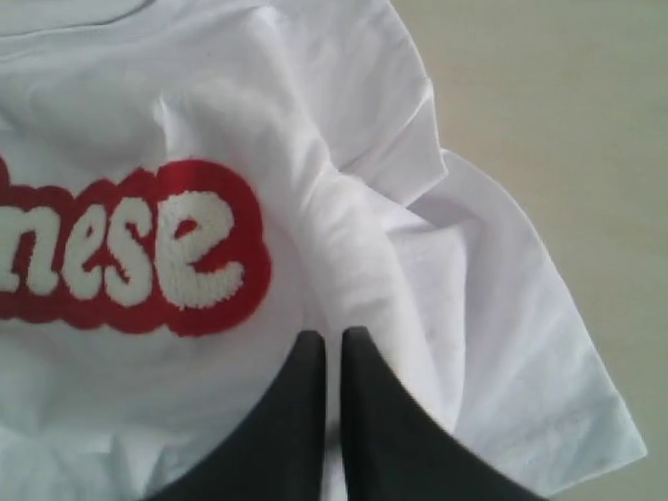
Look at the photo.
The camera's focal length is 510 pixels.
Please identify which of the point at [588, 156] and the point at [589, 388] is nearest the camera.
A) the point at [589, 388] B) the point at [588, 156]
A) the point at [589, 388]
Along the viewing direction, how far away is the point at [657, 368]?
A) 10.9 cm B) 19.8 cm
B) 19.8 cm
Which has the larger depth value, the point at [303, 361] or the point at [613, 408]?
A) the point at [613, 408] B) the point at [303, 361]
A) the point at [613, 408]
